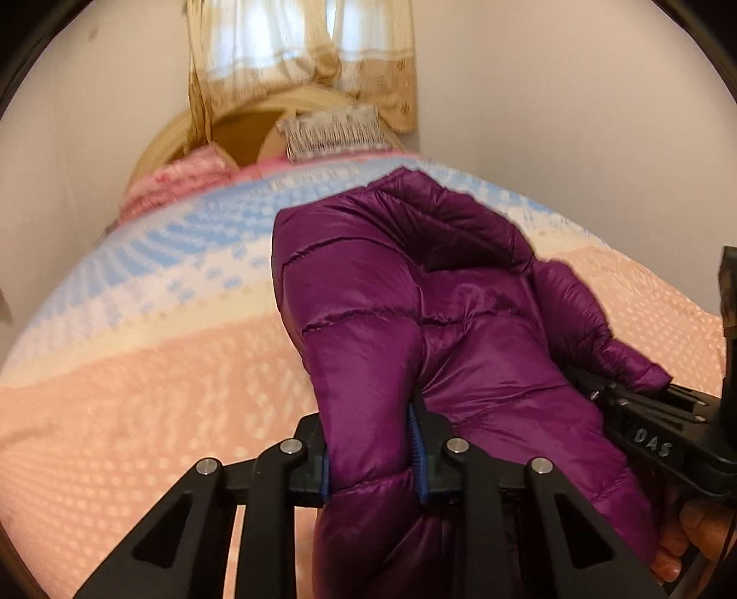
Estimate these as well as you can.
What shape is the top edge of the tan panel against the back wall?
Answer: A curved arch
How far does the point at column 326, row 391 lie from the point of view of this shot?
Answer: roughly 97 mm
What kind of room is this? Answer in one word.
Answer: Bedroom
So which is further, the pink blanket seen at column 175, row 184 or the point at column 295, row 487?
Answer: the pink blanket seen at column 175, row 184
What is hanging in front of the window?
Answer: Cream and tan curtains
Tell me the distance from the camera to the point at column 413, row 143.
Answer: roughly 1647 mm
